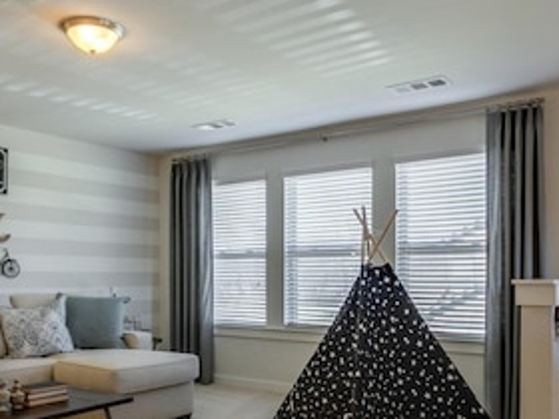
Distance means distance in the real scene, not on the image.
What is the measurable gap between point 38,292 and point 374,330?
3170 millimetres

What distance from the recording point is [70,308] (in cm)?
488

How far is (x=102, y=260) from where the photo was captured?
5.73 metres

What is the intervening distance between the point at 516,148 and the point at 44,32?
3131 mm

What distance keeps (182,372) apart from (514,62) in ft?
9.77

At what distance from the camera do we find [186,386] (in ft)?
14.0

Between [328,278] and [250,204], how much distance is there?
1116mm

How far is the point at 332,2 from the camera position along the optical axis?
2.93m

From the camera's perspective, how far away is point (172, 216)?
6.10 meters

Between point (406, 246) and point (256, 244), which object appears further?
point (256, 244)

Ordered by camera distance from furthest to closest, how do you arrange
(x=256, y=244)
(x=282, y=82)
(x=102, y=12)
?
(x=256, y=244) → (x=282, y=82) → (x=102, y=12)

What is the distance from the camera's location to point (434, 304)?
4651 millimetres

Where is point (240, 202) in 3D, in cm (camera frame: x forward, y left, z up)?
(584, 39, 5)

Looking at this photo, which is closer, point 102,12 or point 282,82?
point 102,12

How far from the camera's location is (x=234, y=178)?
231 inches

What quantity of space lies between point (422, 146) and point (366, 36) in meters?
1.68

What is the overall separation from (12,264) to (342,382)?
2.95m

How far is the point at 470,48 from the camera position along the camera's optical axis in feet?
11.5

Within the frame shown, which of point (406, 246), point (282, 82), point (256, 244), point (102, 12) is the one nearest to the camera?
point (102, 12)

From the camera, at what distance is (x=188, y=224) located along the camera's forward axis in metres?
5.95

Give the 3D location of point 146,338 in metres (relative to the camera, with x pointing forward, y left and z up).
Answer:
(5.02, 1.16, -1.12)

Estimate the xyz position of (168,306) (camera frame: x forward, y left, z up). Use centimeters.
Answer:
(609, 116, -102)

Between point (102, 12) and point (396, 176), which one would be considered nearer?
point (102, 12)
